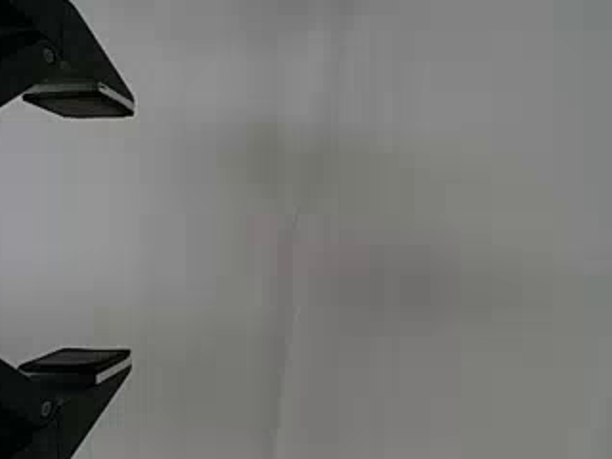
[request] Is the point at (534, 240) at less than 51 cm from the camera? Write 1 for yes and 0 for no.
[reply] 1
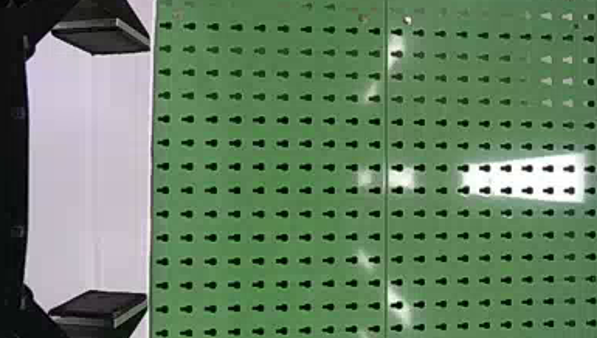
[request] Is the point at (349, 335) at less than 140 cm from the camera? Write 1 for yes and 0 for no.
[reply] 1
